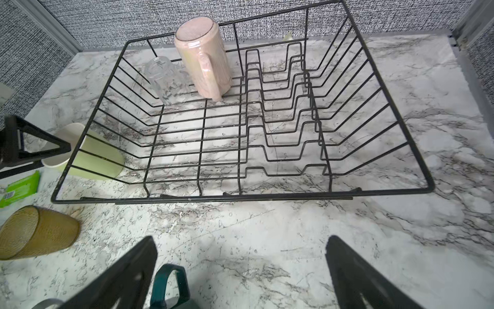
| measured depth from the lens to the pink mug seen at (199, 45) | 28.8 centimetres |
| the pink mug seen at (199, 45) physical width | 7.9 centimetres |
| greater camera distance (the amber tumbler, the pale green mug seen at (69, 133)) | the pale green mug |
